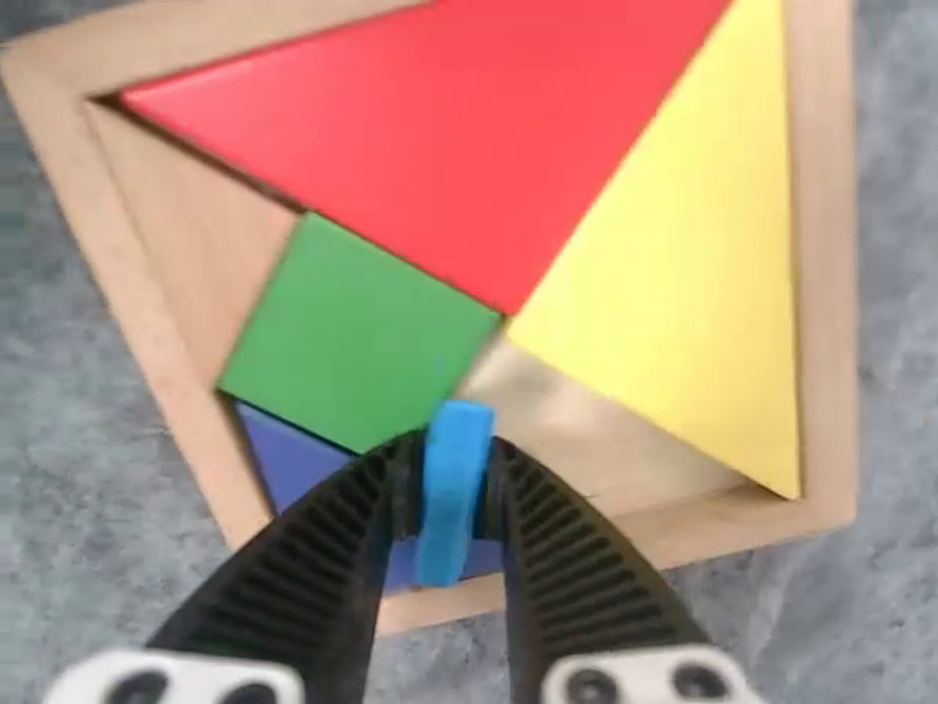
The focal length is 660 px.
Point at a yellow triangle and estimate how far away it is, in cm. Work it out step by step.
Position in the image: (689, 280)
Opposite edges: (558, 255), (794, 249)
Span in the image = sqrt((794 - 558)^2 + (255 - 249)^2) = 236 px
Physical span: about 4.4 cm
Depth = focal length * physical span / span in the image = 660 * 4.4 / 236 = 12.3 cm
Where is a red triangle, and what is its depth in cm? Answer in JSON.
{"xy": [441, 119], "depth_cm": 10.6}
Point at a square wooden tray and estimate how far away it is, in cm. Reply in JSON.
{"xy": [821, 294], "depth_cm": 12.5}
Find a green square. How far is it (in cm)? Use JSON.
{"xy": [345, 338], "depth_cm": 11.8}
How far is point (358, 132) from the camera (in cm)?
10.6
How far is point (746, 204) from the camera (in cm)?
11.8
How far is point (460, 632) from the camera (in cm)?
15.3
